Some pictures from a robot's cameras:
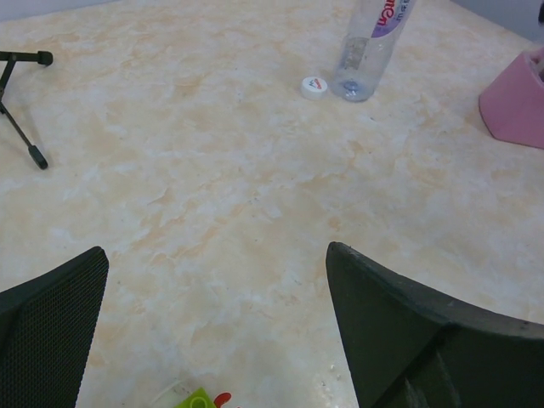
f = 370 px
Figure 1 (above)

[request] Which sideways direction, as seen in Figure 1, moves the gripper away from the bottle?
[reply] left
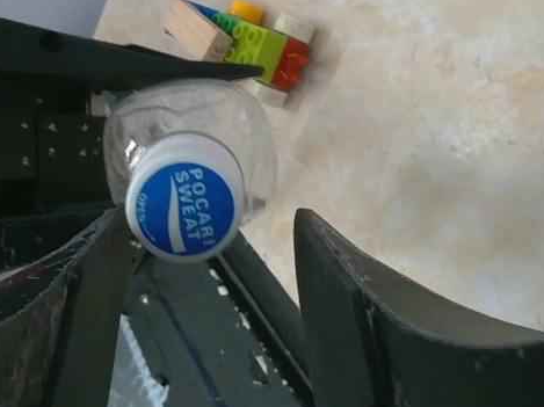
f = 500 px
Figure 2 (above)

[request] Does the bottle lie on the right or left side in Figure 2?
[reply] left
